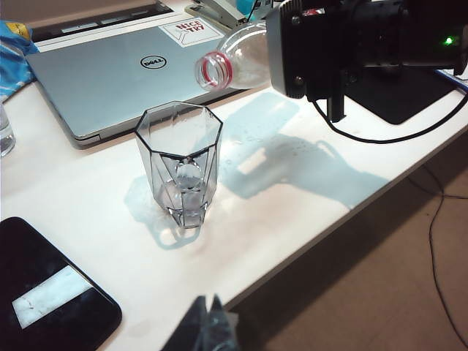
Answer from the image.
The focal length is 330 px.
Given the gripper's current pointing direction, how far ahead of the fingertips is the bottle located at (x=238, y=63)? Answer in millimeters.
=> 248 millimeters
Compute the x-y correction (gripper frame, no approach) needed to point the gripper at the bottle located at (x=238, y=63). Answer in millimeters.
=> 5 millimeters right / 23 millimeters up
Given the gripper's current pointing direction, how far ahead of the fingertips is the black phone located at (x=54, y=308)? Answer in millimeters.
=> 125 millimeters
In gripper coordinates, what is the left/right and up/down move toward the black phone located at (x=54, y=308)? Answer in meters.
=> 0.148 meters left / 0.154 meters down
